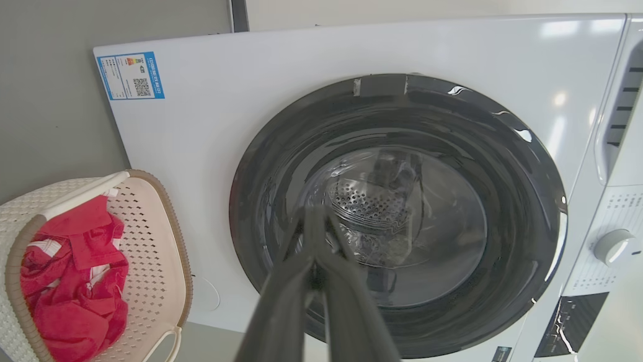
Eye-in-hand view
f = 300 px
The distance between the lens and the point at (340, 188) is 49 cm.
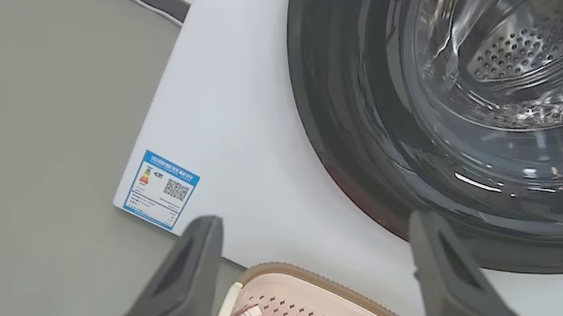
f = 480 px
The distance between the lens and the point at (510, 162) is 47 cm.
